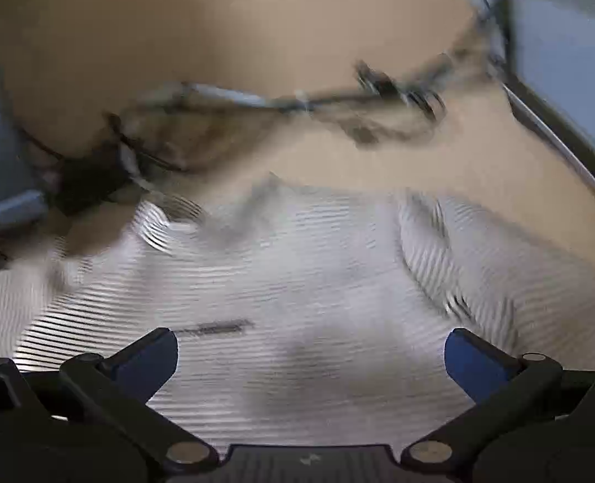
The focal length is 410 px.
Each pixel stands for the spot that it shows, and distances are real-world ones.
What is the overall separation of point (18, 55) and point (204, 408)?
434mm

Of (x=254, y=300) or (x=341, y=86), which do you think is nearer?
(x=254, y=300)

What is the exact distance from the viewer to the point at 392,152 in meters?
0.35

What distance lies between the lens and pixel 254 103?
38.8 centimetres

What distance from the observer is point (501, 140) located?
12.67 inches

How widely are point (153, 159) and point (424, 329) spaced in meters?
0.30

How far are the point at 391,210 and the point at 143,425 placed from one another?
0.21 metres

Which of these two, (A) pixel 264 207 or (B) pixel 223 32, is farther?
(B) pixel 223 32

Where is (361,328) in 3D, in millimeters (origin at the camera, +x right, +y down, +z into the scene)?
(32, 44, 203)

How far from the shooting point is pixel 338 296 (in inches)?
8.72

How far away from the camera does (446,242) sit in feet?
0.69

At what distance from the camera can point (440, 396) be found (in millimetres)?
163

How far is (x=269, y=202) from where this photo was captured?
282 mm

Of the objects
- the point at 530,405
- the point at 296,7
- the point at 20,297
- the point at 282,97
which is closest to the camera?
the point at 530,405

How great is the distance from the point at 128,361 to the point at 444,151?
306 millimetres

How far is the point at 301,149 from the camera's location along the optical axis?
1.260 feet

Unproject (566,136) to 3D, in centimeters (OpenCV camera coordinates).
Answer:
(20.1, -7.9, 25.7)

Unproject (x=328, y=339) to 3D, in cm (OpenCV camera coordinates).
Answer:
(1.6, 5.0, 20.4)

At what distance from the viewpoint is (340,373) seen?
0.19 metres

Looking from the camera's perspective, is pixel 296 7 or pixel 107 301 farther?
pixel 296 7

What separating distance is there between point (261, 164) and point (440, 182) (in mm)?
166

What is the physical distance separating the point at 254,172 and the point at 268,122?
0.252 ft

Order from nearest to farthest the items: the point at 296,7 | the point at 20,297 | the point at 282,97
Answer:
the point at 20,297
the point at 296,7
the point at 282,97
